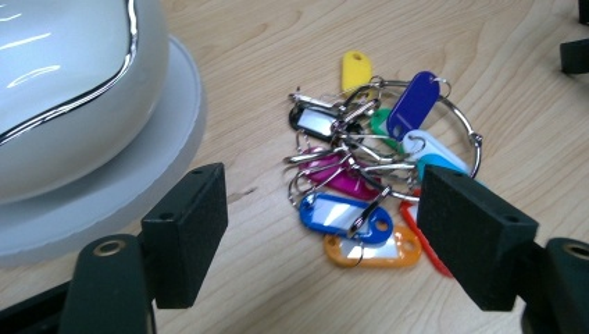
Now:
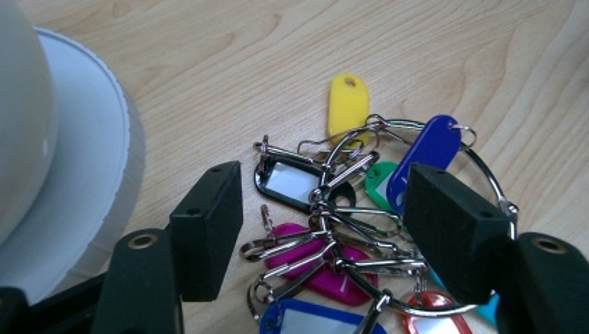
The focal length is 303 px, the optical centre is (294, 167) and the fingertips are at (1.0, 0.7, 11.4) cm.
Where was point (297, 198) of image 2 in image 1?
[321, 132]
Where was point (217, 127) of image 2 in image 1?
[259, 86]
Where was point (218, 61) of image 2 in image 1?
[256, 43]
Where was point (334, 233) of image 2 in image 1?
[349, 149]
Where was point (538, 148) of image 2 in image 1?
[501, 103]
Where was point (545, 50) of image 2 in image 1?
[508, 37]
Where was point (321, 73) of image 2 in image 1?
[335, 51]
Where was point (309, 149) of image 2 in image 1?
[328, 101]
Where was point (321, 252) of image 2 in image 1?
[340, 162]
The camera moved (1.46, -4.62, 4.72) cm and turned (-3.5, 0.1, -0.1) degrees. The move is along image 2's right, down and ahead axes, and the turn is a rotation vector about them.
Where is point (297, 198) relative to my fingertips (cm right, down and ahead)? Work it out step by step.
Match in image 1: (321, 132)
Lens distortion: small
With the camera's turn undone = (321, 132) rotated by (3.5, -0.1, 0.1) degrees = (321, 113)
Parallax in y = 113 - 198 = -85 px
Pixels from centre = 113 - 167 = -54 px
Depth = (focal length · move down - pixels from centre · move ahead) / parallax = (303 · (-4.62) - (-54) · 4.72) / (-85) = (-1399.86 - (-254.88)) / (-85) = -1144.98 / (-85) = 13.5 cm
Right of the camera = (x - centre x) · depth / focal length = (297 - 294) · 13.5 / 303 = 0.1 cm
Down from the camera = (y - centre y) · depth / focal length = (198 - 167) · 13.5 / 303 = 1.4 cm
Offset = (right, down, depth) - fingertips = (0.1, 1.4, 13.5) - (1.0, 0.7, 11.4) = (-0.9, 0.7, 2.1) cm
Would closing now pinch that exact spot? no
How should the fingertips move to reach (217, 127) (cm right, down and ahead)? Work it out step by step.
Match in image 1: (259, 86)
Lens distortion: small
With the camera's turn undone = (259, 86) rotated by (3.5, -0.1, 0.1) degrees = (258, 66)
Parallax in y = 66 - 127 = -61 px
Pixels from centre = 66 - 167 = -101 px
Depth = (focal length · move down - pixels from centre · move ahead) / parallax = (303 · (-4.62) - (-101) · 4.72) / (-61) = (-1399.86 - (-476.72)) / (-61) = -923.14 / (-61) = 15.1 cm
Right of the camera = (x - centre x) · depth / focal length = (217 - 294) · 15.1 / 303 = -3.8 cm
Down from the camera = (y - centre y) · depth / focal length = (127 - 167) · 15.1 / 303 = -2.0 cm
Offset = (right, down, depth) - fingertips = (-3.8, -2.0, 15.1) - (1.0, 0.7, 11.4) = (-4.8, -2.7, 3.7) cm
Would closing now pinch that exact spot? no
